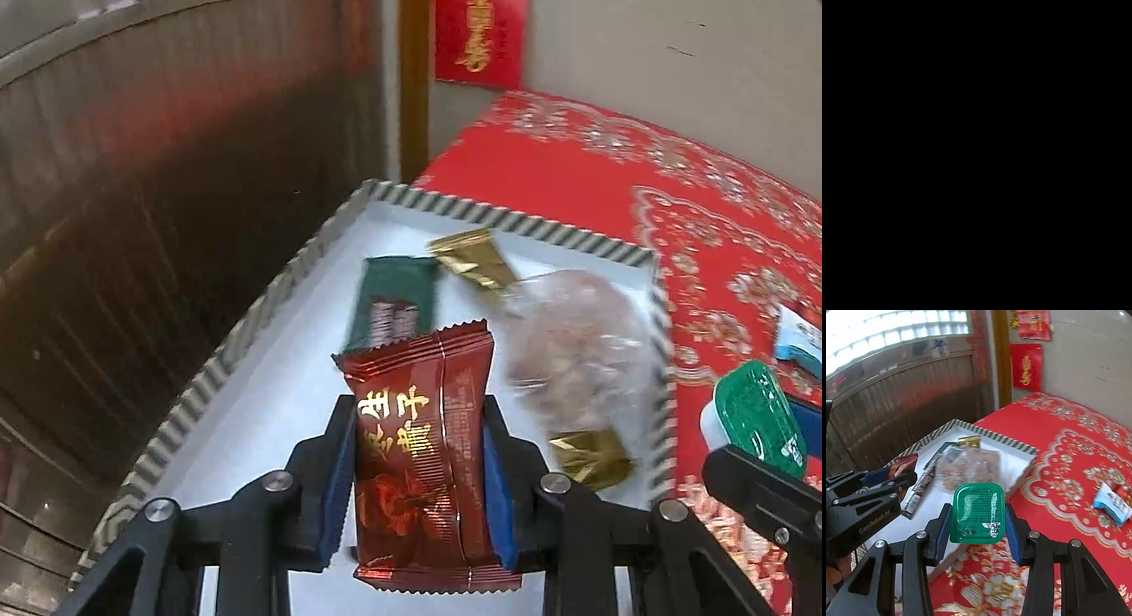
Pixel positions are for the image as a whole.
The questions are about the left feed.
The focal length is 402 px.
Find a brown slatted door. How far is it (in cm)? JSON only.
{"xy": [93, 203], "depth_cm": 25.5}
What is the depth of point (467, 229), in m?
0.288
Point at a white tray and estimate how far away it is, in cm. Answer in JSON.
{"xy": [262, 399], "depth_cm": 20.5}
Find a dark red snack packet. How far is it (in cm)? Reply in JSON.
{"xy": [425, 464], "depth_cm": 9.9}
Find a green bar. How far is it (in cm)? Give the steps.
Position in the image: (396, 301)
Edges: (355, 302), (434, 310)
Apparent span = √((434 − 355)² + (310 − 302)²) = 79 px
Actual span ≈ 4.8 cm
Depth = focal length × actual span ÷ apparent span = 402 × 4.8 ÷ 79 = 24.4 cm
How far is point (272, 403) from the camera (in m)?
0.203
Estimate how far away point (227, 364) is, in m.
0.189
